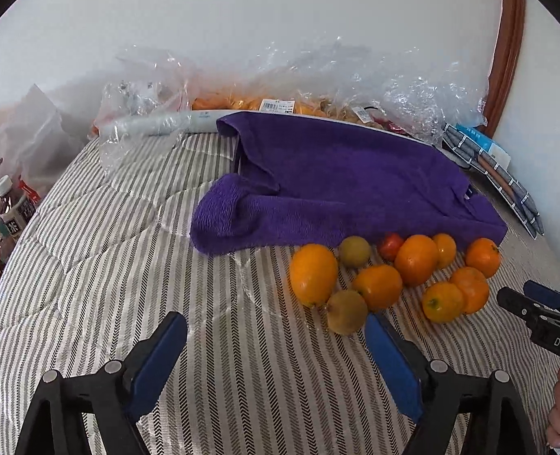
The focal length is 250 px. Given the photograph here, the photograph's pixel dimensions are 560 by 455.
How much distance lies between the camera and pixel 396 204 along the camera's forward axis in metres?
0.257

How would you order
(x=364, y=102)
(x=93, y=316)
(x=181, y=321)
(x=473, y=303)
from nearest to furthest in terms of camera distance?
(x=181, y=321) < (x=93, y=316) < (x=473, y=303) < (x=364, y=102)

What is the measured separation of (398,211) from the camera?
19.3 cm

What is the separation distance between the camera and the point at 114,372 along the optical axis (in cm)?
5.8

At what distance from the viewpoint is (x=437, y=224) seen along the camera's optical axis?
7.74 inches

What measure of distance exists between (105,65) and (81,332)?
1.651 ft

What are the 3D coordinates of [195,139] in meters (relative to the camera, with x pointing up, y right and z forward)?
(0.126, -0.119, 0.326)

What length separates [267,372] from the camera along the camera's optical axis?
0.123 meters

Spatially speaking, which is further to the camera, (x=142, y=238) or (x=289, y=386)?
(x=142, y=238)

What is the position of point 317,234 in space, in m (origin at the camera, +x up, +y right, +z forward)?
(-0.005, 0.029, 0.192)

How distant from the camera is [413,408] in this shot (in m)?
0.054

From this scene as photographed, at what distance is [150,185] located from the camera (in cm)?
23.8

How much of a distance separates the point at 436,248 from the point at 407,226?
33mm

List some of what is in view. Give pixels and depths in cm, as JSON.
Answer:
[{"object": "small red fruit", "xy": [389, 246], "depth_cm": 19.0}, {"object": "purple towel", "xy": [342, 184], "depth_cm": 26.8}]

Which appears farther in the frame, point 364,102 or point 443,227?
point 364,102

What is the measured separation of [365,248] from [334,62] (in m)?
0.407

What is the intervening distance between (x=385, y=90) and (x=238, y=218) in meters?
0.426

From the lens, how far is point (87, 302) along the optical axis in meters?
0.132
